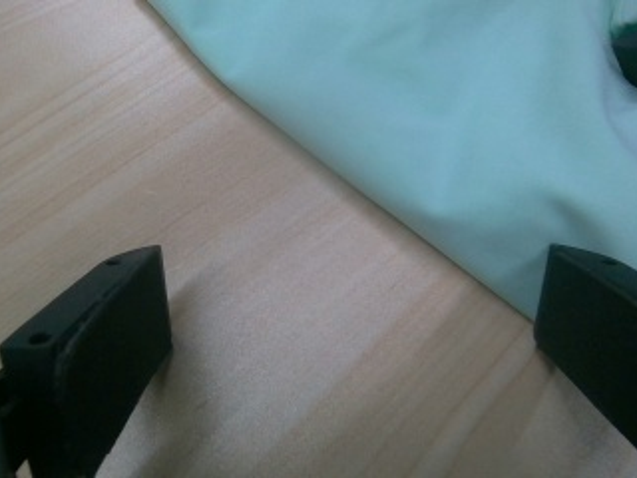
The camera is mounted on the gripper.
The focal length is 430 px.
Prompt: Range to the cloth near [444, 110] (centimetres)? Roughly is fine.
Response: Roughly 11 centimetres.

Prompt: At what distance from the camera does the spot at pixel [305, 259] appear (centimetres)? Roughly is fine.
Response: Roughly 11 centimetres.

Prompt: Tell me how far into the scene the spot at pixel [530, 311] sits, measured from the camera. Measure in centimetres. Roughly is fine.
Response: Roughly 10 centimetres.

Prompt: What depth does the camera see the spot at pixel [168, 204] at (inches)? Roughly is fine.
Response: Roughly 5 inches.

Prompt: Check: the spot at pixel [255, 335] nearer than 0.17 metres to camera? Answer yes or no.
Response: Yes.

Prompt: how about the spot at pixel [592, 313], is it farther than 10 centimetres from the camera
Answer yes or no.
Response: No.

